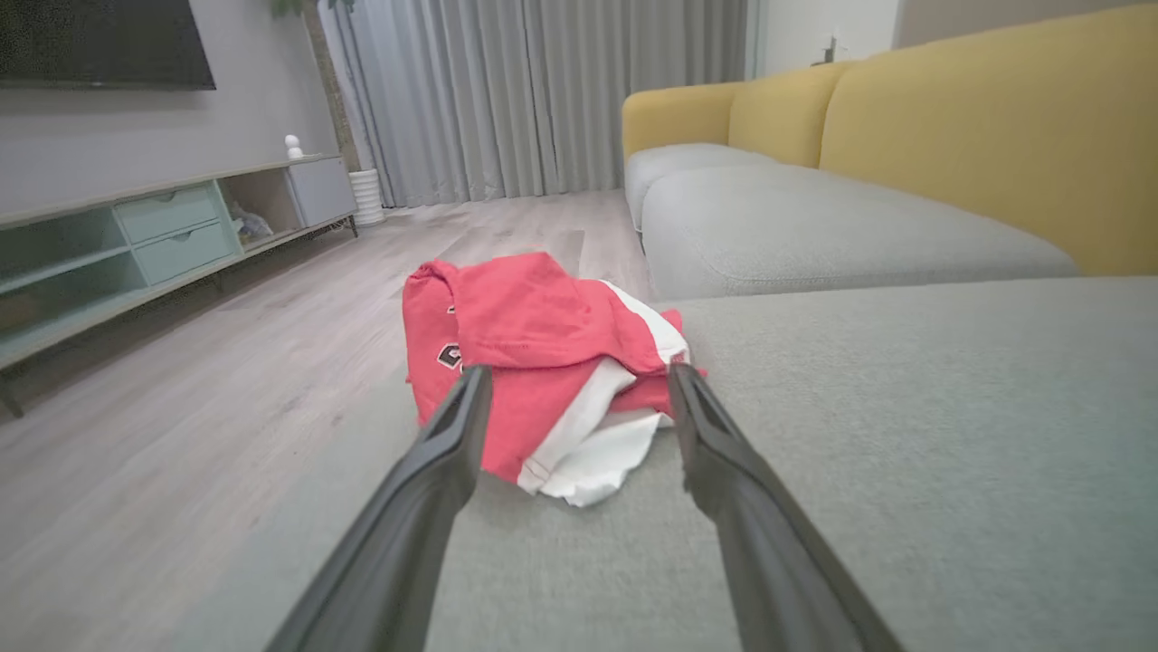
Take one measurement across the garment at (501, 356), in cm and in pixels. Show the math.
Actual size ≈ 18.5 cm
Edge pixels: (402, 312), (657, 427)
Apparent size = √((657 - 402)² + (427 - 312)²) = 280 px
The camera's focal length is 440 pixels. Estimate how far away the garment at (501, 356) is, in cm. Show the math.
Distance from the camera = focal length × actual size / apparent size = 440 × 18.5 / 280 = 29.1 cm
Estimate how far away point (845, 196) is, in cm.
90.9
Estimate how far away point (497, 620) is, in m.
0.192
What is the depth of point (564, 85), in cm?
328.5
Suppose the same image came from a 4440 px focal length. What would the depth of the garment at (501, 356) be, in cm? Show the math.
Distance from the camera = focal length × actual size / apparent size = 4440 × 18.5 / 280 = 293.4 cm
